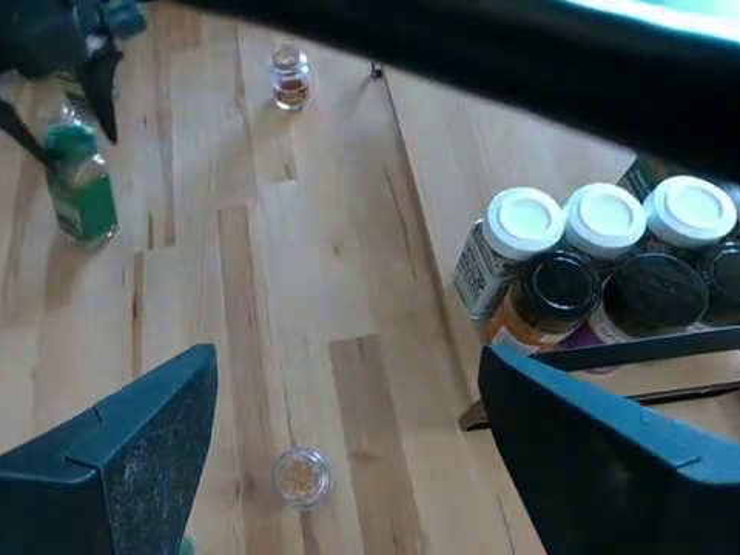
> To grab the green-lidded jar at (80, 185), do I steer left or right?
Left
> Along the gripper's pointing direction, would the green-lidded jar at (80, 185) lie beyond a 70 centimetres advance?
No
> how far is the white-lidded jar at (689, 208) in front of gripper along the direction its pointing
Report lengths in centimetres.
19.1 centimetres
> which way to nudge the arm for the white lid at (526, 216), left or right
Right
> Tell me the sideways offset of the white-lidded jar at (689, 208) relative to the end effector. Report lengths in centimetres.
21.5 centimetres right
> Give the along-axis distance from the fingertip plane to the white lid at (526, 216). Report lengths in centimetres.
19.8 centimetres
